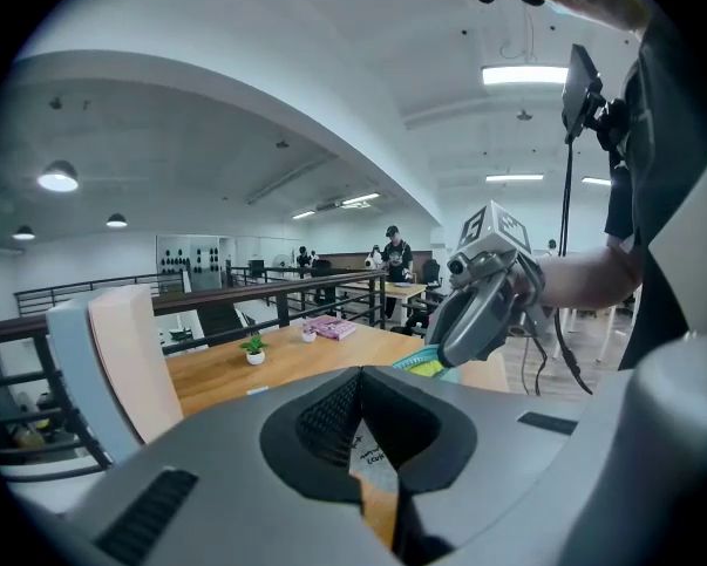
> For this image, determine the depth of point (389, 265).
a) 264 cm
b) 130 cm
c) 64 cm
a
> For this image, determine the depth of point (315, 243).
a) 607 cm
b) 324 cm
a
> For this image, determine the depth of point (467, 185).
a) 166 cm
b) 251 cm
c) 380 cm
d) 575 cm
c
